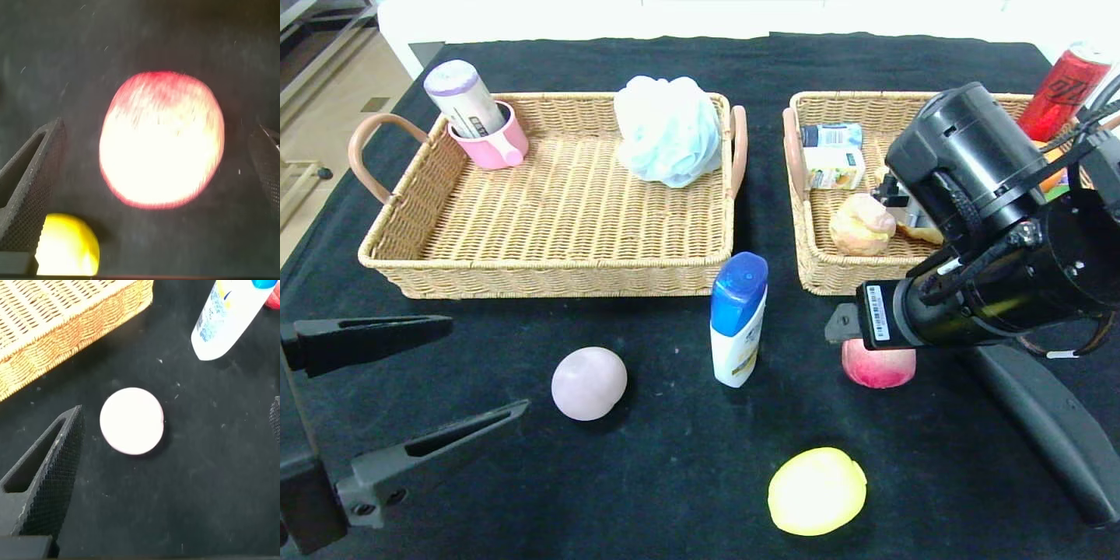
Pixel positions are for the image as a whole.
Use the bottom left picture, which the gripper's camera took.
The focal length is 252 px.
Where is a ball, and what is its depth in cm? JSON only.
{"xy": [132, 420], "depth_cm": 25.0}
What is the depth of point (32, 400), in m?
0.278
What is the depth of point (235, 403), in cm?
31.2
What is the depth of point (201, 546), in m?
0.257
